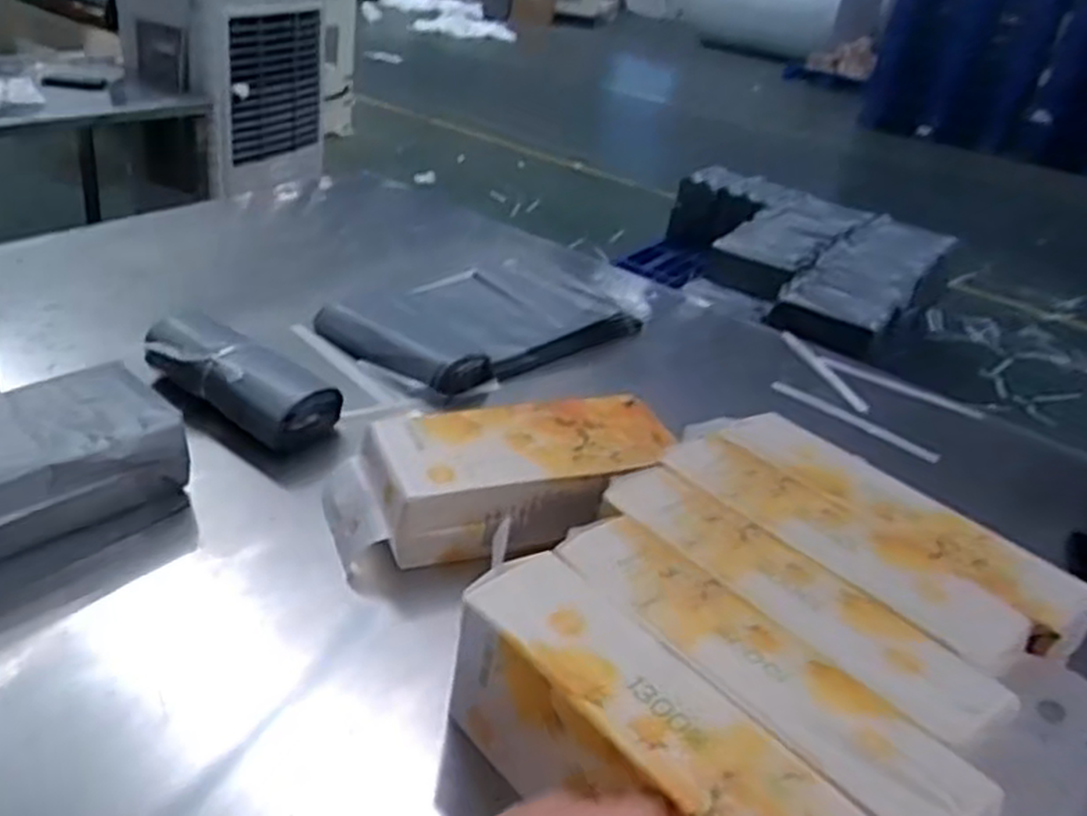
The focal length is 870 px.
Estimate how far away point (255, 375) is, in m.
0.97
